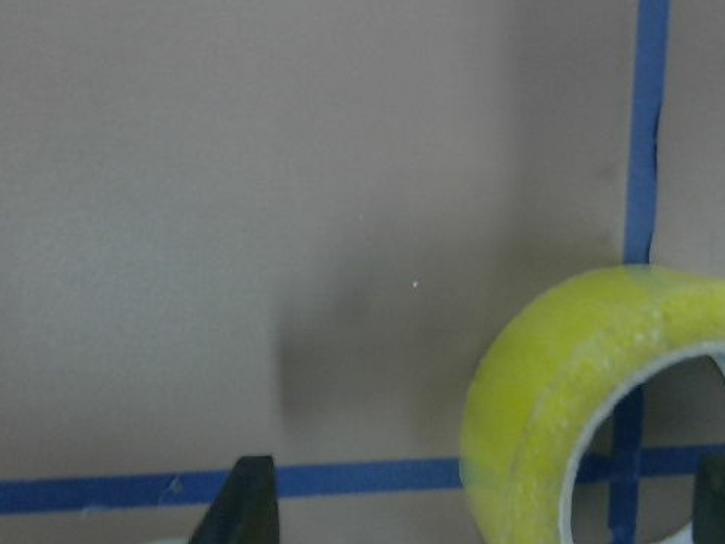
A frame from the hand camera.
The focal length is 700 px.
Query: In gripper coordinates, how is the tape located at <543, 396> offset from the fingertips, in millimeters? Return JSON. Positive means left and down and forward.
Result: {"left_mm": -14, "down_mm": -15, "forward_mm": 10}
